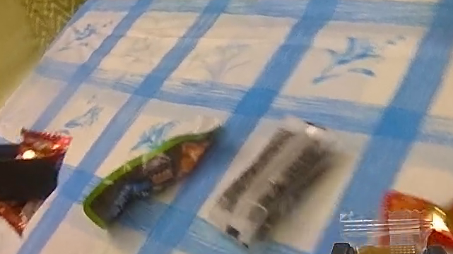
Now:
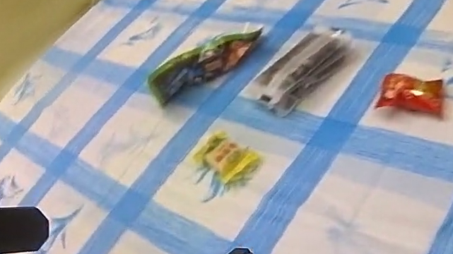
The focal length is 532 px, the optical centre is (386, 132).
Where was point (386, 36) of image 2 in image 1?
[379, 126]
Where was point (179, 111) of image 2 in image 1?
[128, 236]
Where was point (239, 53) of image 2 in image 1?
[193, 157]
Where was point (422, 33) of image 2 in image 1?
[425, 120]
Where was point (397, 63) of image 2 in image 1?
[397, 169]
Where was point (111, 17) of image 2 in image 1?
[45, 93]
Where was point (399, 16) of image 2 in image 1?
[392, 95]
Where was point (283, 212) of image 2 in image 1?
out of view
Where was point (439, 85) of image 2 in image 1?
out of view
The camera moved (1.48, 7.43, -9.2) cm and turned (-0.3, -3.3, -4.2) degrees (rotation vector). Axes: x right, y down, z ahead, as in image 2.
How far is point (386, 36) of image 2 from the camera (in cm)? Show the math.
Match in image 1: (379, 126)
Lens distortion: small
With the camera's turn undone = (379, 126) rotated by (0.3, 3.3, 4.2) degrees = (410, 124)
Disparity in y = 124 - 36 = 88 px
Pixels from centre = 124 - 132 = -8 px
Depth = (focal length * move down - pixels from centre * move ahead) / disparity = (532 * 7.43 - (-8) * (-9.2)) / 88 = (3952.76 - 73.6) / 88 = 3879.16 / 88 = 44.1 cm
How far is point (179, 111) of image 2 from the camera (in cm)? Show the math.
Match in image 1: (128, 236)
Lens distortion: too large to triangulate
Depth by eye: about 42.6 cm
